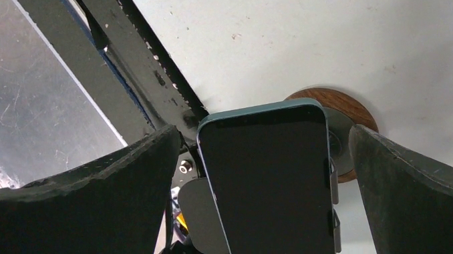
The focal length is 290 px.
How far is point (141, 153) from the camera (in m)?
0.105
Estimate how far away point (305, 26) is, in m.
0.219
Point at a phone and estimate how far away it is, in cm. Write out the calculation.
Location: (262, 142)
Endpoints: (211, 187), (331, 174)
Apparent size = √((331 − 211)² + (187 − 174)²) = 121 px
Actual size ≈ 7.0 cm
Distance from the camera = focal length × actual size ÷ apparent size = 290 × 7.0 ÷ 121 = 16.8 cm
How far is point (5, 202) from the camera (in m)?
0.051
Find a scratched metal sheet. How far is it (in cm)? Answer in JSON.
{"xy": [46, 131], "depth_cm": 40.1}
